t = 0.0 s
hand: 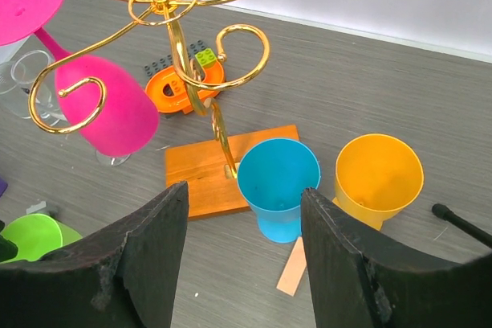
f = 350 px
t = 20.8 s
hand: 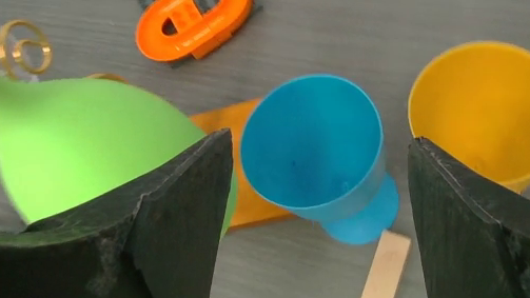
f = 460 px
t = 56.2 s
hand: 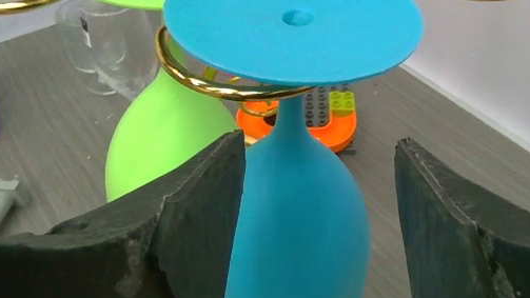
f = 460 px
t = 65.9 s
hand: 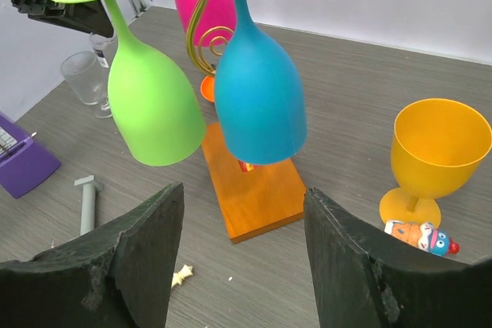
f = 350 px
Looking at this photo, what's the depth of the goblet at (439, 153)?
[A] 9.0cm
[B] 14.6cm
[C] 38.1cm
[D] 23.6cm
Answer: [C] 38.1cm
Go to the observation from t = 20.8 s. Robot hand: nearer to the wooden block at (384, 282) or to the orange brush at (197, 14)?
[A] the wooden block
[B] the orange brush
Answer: [A] the wooden block
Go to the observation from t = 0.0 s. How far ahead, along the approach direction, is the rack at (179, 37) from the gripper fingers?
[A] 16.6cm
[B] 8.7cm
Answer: [A] 16.6cm
